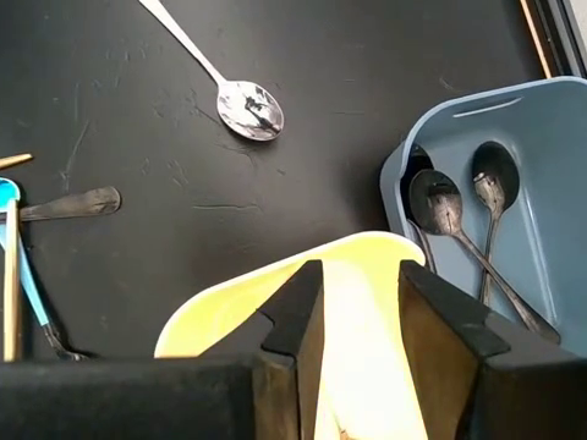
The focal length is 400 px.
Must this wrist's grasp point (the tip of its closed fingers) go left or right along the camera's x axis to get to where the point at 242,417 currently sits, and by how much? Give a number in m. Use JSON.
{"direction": "left", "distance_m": 0.024}

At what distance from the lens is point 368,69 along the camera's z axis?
0.287 metres

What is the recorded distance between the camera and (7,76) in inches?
10.05

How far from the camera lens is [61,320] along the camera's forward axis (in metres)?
0.254

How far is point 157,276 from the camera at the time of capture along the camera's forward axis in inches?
10.34

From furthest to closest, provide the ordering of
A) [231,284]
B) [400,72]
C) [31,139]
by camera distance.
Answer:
[400,72] → [31,139] → [231,284]

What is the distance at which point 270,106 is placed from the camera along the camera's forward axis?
0.903 feet

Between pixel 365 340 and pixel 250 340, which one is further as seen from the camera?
pixel 365 340

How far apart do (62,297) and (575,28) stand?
419 millimetres

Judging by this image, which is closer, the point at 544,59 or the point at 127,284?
the point at 127,284

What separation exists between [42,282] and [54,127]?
0.316 ft

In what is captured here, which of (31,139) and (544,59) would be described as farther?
(544,59)

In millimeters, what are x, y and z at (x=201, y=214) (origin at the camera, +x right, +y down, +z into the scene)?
(-60, -4, 268)

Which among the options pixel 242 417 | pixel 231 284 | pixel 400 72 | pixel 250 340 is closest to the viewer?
pixel 242 417

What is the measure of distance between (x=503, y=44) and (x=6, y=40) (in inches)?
13.72

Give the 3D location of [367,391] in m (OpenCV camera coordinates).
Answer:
(0.051, 0.119, 0.271)

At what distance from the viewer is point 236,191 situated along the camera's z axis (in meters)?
0.272

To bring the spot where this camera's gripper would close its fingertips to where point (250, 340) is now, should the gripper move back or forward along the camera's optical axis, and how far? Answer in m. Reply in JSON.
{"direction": "back", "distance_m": 0.043}

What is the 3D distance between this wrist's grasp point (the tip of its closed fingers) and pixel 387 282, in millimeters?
163

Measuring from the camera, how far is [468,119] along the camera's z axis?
0.832 ft

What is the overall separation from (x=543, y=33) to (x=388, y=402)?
0.314 meters

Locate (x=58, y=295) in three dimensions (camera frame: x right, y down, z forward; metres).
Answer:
(-0.144, 0.046, 0.254)

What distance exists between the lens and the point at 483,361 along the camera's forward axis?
0.058 m

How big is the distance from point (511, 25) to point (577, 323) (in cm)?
23.9

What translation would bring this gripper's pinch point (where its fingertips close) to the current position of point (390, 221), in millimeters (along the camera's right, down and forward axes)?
(47, -17, 158)

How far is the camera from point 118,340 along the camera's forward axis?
10.17 inches
